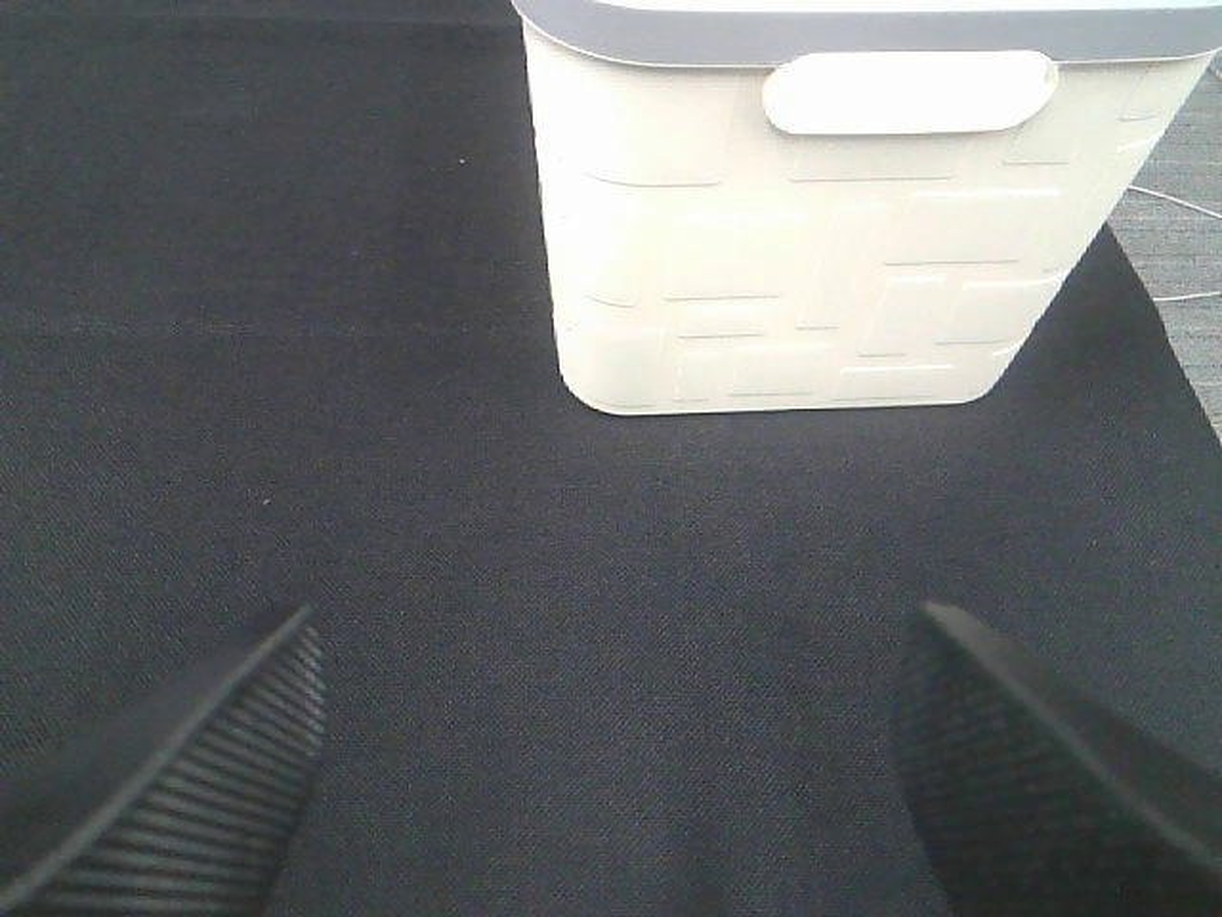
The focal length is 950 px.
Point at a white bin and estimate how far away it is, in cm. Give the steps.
Position in the image: (816, 201)
Edge pixels: (543, 207), (1112, 207)
Size in the image = 1112 - 543 = 569 px
True size ≈ 19.3 cm
Depth = focal length · true size / size in the image = 950 · 19.3 / 569 = 32.2 cm
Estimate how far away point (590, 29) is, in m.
0.265
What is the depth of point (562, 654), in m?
0.344
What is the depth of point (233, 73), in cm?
55.3
